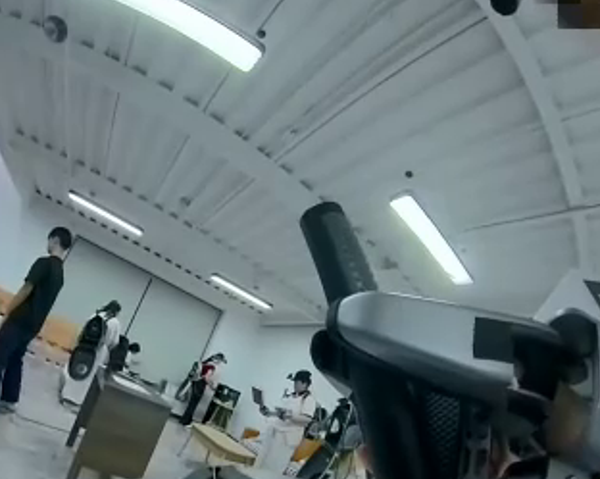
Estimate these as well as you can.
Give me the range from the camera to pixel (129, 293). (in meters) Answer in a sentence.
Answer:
In this image, the depth of pixel (129, 293) is roughly 4.351 meters.
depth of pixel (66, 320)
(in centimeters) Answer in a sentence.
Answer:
In this image, the depth of pixel (66, 320) is roughly 370.7 centimeters.
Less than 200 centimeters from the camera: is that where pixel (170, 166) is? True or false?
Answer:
false
